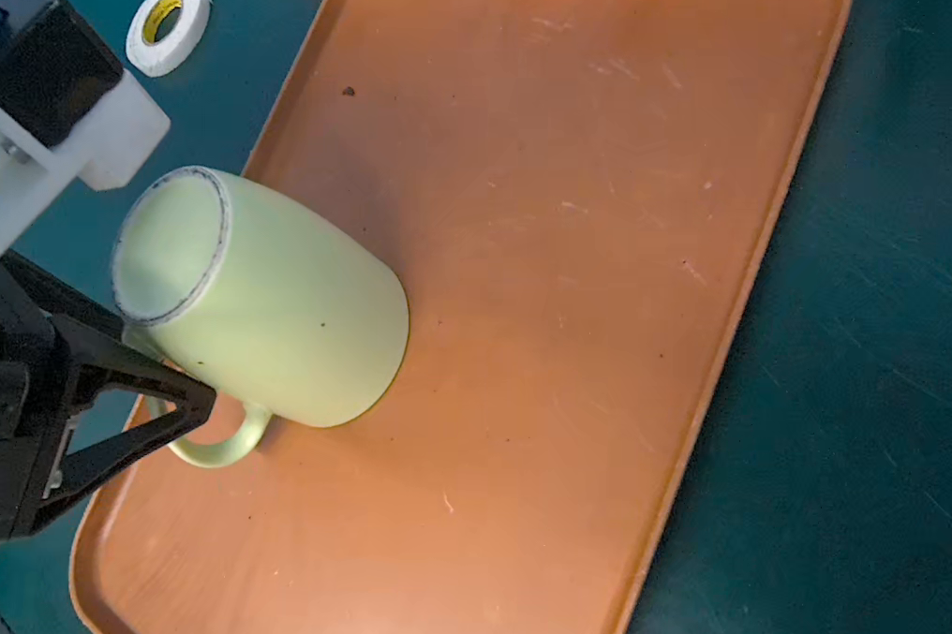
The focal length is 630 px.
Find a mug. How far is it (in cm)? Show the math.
Pixel: (256, 296)
Opposite edges: (212, 170), (303, 423)
Size in the image = √((303 − 212)² + (423 − 170)²) = 269 px
Physical size ≈ 10.5 cm
Distance from the camera = focal length × physical size ÷ size in the image = 630 × 10.5 ÷ 269 = 24.6 cm
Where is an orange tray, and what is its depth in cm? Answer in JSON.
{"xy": [543, 112], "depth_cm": 29.3}
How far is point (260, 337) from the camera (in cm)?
23.6
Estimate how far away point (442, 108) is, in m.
0.322
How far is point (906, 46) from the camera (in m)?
0.232
